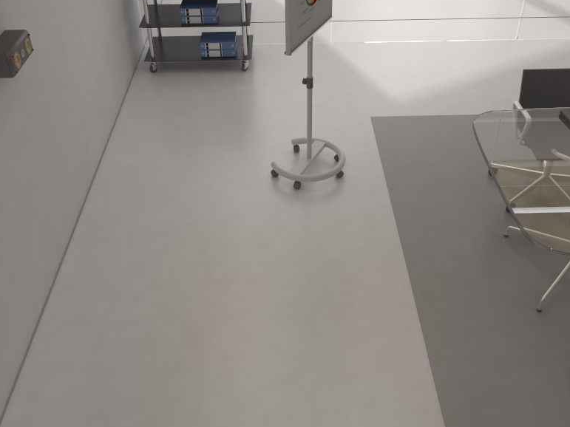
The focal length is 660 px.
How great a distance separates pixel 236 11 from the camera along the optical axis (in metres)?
6.06

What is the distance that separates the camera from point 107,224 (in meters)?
4.31

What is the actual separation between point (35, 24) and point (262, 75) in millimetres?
2637

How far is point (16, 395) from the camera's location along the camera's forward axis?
326cm

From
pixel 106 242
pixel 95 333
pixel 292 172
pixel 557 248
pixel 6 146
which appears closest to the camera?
pixel 557 248

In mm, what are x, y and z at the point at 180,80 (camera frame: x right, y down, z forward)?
(-954, -1207, 5952)

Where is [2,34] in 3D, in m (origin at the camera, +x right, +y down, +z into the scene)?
(-1.39, -0.88, 3.22)

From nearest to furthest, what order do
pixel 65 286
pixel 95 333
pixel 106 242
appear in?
1. pixel 95 333
2. pixel 65 286
3. pixel 106 242

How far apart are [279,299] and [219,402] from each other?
0.74 meters

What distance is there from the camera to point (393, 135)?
5.13 m

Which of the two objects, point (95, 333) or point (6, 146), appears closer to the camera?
point (6, 146)

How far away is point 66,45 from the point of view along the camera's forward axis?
4194mm

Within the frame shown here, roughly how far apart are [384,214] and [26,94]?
2296mm

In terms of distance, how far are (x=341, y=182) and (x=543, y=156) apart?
4.88 feet

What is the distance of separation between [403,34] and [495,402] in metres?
4.31

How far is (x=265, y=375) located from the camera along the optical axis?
333 cm

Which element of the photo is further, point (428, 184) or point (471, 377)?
point (428, 184)

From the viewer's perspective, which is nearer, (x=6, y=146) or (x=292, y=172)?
(x=6, y=146)

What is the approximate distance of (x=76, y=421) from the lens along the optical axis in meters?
3.14

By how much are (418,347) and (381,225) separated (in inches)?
40.4

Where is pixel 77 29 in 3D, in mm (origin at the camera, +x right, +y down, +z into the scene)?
(-1404, -1252, 4442)

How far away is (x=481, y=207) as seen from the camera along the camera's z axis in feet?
14.4

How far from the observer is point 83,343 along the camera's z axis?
11.5 ft
